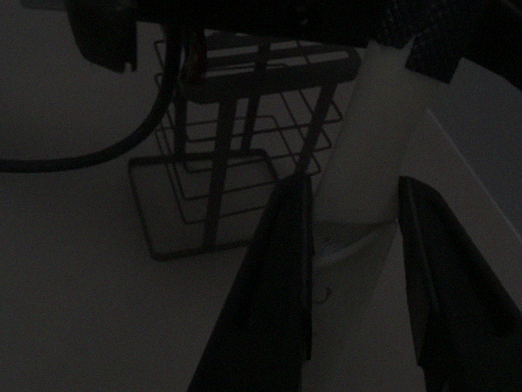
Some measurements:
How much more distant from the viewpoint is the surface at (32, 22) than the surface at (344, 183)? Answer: 52.7 centimeters
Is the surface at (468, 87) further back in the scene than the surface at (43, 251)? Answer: yes
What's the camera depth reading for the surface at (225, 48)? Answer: 35.4 centimeters
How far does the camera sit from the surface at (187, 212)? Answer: 50.0 centimeters
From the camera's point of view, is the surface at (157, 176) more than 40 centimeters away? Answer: yes
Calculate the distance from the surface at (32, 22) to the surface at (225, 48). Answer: 39.7 centimeters
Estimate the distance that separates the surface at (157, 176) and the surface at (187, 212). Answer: 5.6 centimeters
